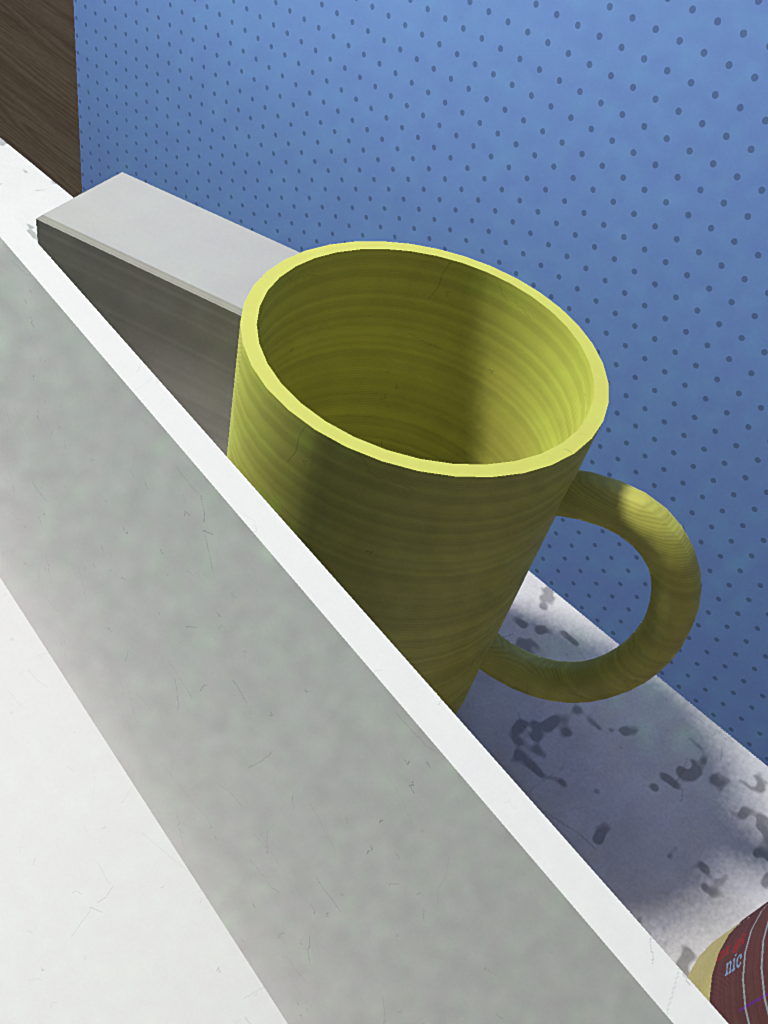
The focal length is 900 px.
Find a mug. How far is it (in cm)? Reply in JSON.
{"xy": [453, 399], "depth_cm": 22.3}
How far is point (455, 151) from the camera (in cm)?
38.6
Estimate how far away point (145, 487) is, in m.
0.132
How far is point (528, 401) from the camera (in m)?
0.206
